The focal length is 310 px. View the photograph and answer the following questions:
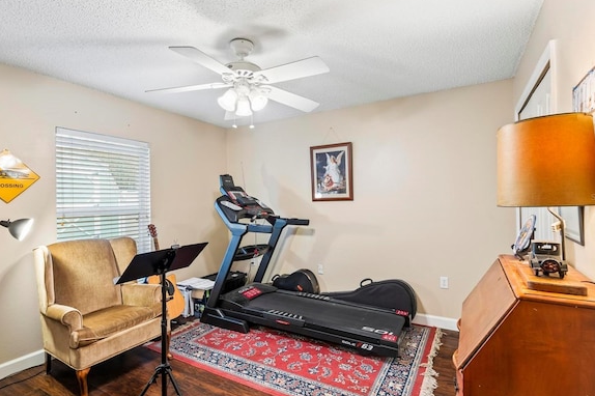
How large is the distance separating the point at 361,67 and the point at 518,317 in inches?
89.5

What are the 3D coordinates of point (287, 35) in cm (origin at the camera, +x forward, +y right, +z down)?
(210, -7, -111)

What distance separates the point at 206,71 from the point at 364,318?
2643 mm

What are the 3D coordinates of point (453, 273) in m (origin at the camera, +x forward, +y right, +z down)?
(3.18, 1.61, 0.78)

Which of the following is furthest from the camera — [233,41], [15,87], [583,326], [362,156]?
[362,156]

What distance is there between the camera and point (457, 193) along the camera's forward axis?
10.4ft

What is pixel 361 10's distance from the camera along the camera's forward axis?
184 cm

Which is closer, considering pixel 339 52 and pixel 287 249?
pixel 339 52

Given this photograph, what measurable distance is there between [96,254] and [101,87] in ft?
5.29

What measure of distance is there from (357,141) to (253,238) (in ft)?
6.71

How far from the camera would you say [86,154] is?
3.03 m

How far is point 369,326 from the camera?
2.73 metres

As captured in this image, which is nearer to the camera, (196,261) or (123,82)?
(123,82)

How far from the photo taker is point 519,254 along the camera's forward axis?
58.6 inches

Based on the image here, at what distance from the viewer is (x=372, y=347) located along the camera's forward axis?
8.24 ft

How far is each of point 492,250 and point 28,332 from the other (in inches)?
167

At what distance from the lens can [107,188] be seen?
10.6ft

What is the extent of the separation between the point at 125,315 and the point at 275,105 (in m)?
2.56

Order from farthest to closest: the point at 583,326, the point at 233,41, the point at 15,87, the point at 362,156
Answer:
1. the point at 362,156
2. the point at 15,87
3. the point at 233,41
4. the point at 583,326

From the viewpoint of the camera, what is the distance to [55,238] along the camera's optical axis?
2783mm

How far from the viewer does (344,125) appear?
3.76 m

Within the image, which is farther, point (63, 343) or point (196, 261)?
point (196, 261)

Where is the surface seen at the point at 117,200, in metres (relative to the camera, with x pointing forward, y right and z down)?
(3.30, -1.93, 0.03)
